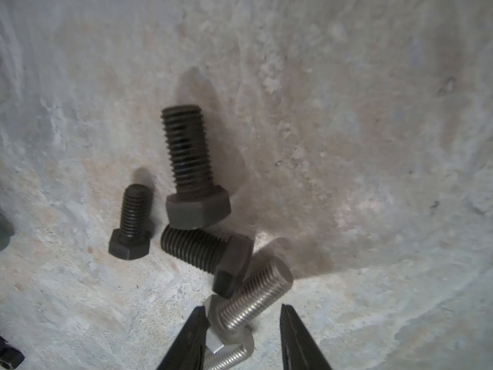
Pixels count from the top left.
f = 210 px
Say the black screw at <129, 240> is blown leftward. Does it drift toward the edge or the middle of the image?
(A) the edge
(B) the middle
(A) the edge
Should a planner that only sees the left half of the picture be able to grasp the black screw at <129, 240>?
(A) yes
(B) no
(A) yes
